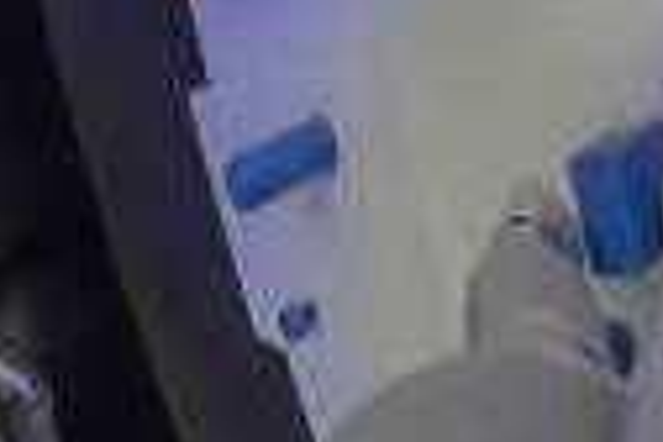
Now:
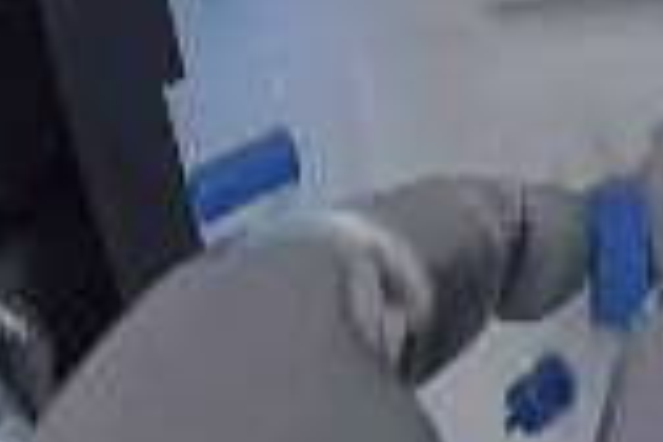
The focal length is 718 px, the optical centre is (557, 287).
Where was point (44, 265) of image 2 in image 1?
[48, 312]
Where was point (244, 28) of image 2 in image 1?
[277, 19]
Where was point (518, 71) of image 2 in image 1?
[576, 24]
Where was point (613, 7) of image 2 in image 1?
out of view
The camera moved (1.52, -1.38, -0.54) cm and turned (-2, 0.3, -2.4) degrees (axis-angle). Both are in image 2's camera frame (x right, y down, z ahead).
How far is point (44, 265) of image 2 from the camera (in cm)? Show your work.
Same point in image 1: (48, 312)
Lens distortion: too large to triangulate
Estimated depth ~ 86.2 cm
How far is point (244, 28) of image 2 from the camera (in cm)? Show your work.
Same point in image 1: (277, 19)
Lens distortion: too large to triangulate
Estimated depth ~ 24.9 cm
